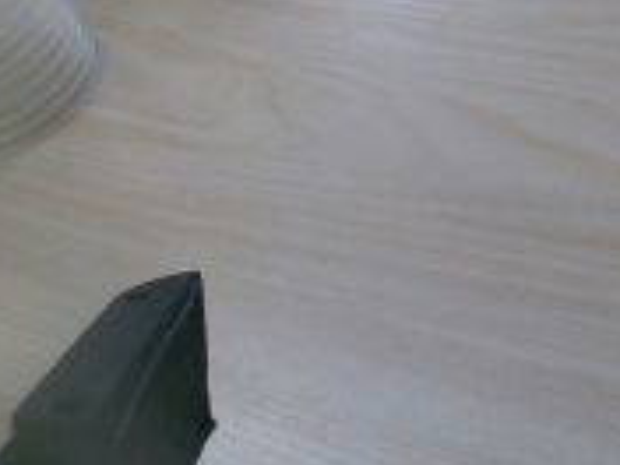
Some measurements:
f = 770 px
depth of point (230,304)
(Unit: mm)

About 184 millimetres

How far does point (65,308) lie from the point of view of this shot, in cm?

About 19.7 centimetres

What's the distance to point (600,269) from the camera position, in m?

About 0.165 metres

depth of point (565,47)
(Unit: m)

About 0.211 metres

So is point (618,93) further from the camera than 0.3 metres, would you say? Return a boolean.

False

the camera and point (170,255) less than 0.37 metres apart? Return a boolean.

True

